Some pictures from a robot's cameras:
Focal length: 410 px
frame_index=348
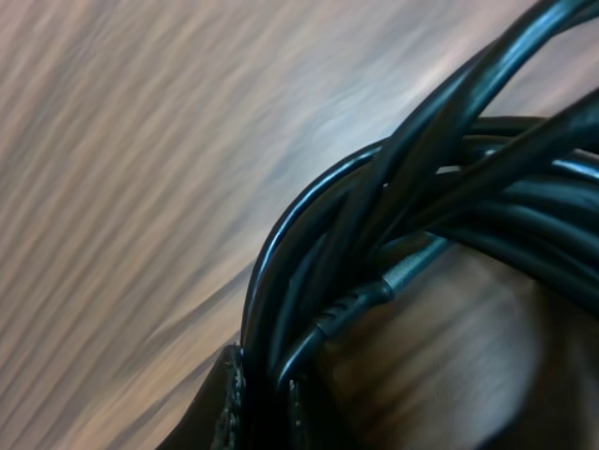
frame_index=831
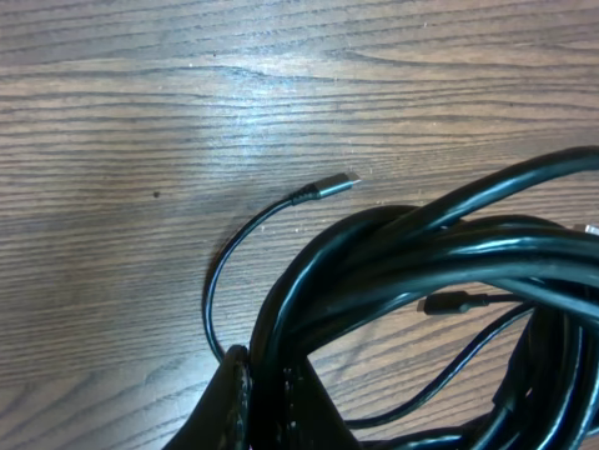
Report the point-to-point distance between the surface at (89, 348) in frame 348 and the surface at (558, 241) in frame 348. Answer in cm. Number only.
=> 12.2
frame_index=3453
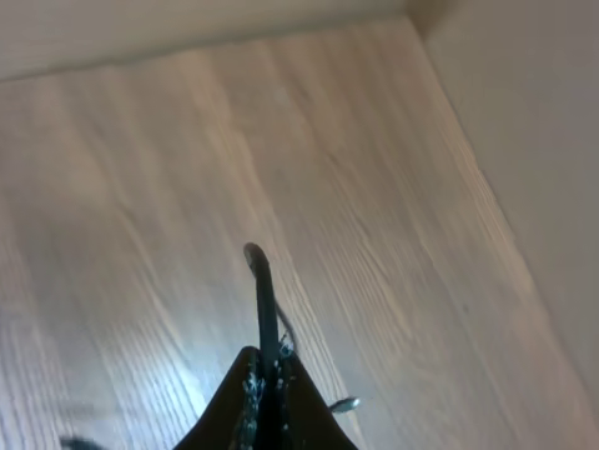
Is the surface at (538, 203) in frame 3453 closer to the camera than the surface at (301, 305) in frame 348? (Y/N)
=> N
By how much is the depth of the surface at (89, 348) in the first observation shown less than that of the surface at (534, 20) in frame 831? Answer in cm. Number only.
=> 13.9
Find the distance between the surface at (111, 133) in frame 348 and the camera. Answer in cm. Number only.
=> 12.1
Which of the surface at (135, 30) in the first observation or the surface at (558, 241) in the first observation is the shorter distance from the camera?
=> surface at (558, 241) in the first observation
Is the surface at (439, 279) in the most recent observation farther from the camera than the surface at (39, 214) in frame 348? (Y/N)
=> Y
